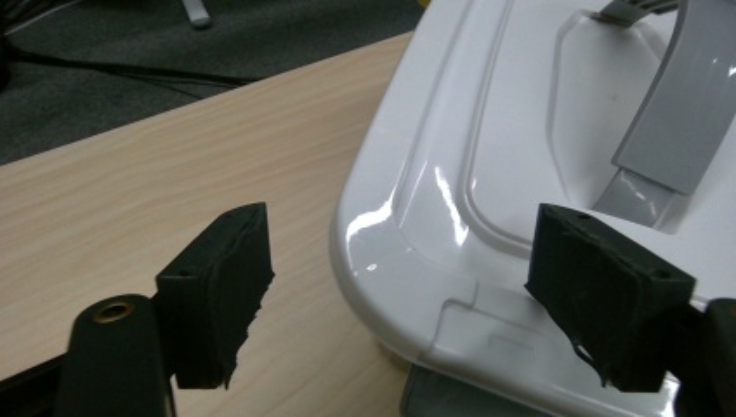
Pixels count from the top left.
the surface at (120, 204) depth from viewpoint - 10.4 inches.
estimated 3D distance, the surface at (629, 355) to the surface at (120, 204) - 11.7 inches.
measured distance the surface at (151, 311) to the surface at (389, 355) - 7.0 inches.
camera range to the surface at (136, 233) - 9.9 inches.
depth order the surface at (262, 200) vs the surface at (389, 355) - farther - The surface at (262, 200).
